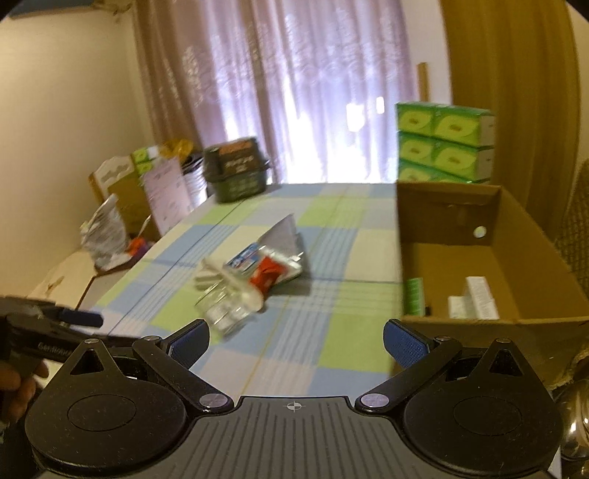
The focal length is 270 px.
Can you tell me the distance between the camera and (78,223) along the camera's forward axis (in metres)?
1.42

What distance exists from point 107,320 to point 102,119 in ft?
5.91

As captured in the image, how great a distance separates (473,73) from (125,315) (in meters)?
1.02

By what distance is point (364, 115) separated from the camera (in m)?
1.41

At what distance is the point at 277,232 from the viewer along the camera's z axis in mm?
515

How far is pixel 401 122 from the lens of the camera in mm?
644

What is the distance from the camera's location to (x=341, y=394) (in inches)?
11.10

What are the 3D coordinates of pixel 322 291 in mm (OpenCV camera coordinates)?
(47, 58, 438)

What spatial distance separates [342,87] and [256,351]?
59.70 inches

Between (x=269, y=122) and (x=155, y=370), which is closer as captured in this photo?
(x=155, y=370)

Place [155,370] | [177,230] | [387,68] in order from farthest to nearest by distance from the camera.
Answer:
1. [387,68]
2. [177,230]
3. [155,370]

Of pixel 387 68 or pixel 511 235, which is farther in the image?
pixel 387 68

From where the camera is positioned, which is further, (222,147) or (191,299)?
(222,147)

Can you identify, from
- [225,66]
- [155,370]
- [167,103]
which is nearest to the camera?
[155,370]

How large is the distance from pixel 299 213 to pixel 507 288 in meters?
0.50

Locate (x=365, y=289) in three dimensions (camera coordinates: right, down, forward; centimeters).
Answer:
(11.5, 5.5, 42.6)

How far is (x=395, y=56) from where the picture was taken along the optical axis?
1.14 meters

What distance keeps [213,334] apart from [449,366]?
1.209 ft

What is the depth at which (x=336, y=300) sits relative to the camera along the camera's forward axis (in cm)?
41.8

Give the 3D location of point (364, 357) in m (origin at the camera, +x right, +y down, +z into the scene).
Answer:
(0.089, 0.127, 0.320)

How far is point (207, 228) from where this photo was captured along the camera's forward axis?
69.2 centimetres

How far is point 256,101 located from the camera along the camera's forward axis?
4.814 ft

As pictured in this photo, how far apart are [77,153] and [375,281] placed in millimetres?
1945
